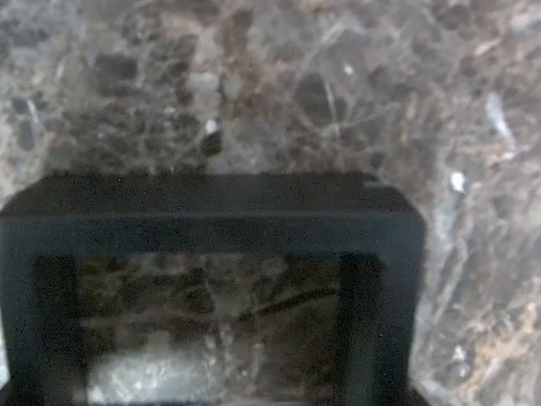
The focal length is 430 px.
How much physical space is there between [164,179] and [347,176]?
0.035m

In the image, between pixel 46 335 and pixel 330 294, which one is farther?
pixel 330 294

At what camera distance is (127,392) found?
10.0cm

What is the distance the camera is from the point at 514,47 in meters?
0.085

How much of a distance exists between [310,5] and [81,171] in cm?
5.3

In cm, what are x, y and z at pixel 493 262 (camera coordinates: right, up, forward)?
(4.5, -1.1, 10.0)

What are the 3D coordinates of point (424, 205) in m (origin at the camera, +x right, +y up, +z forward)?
(0.030, 0.000, 0.094)

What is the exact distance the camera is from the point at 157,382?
10.0 centimetres

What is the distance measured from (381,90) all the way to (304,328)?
5.0cm

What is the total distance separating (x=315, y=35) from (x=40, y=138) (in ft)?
0.185

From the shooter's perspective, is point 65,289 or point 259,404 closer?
point 65,289

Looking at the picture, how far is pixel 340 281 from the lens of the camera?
0.316 ft

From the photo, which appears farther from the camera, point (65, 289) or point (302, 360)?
point (302, 360)

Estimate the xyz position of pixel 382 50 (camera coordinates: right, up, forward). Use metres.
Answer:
(0.020, 0.027, 0.082)

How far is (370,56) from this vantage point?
0.082 meters

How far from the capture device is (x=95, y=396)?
0.099 meters

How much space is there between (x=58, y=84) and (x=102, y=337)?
0.052 meters

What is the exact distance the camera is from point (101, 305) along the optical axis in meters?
0.092

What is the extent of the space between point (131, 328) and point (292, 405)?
4.0 centimetres

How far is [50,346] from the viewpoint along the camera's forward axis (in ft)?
0.245

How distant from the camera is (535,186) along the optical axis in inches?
3.76
